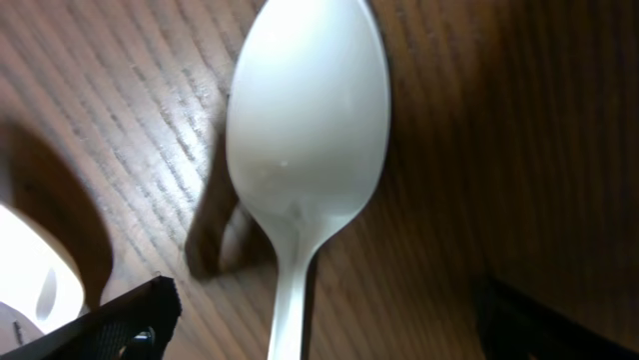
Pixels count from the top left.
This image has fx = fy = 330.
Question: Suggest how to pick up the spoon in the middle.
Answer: Close the gripper around its narrow handle

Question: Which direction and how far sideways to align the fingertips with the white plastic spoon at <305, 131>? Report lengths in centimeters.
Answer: Left by 0.3 centimetres.

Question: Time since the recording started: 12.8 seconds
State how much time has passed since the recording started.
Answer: 12.8 seconds have passed since the recording started.

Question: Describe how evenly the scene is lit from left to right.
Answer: The lighting is uneven, with glare on the left and deep shadow on the right.

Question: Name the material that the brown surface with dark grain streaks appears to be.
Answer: Wood

